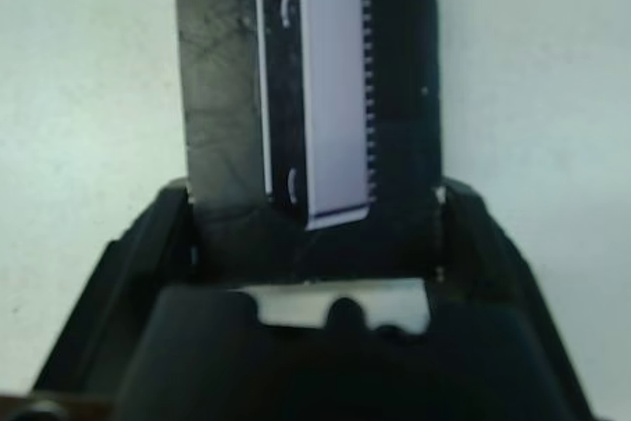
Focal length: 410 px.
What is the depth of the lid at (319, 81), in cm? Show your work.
True size: about 6.1 cm
Edge pixels: (184, 86), (438, 77)
Size in the image = sqrt((438 - 184)^2 + (86 - 77)^2) = 254 px
Depth = focal length * true size / size in the image = 410 * 6.1 / 254 = 9.8 cm
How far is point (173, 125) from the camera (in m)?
0.12
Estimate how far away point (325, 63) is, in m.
0.10
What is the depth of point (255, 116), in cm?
9.8
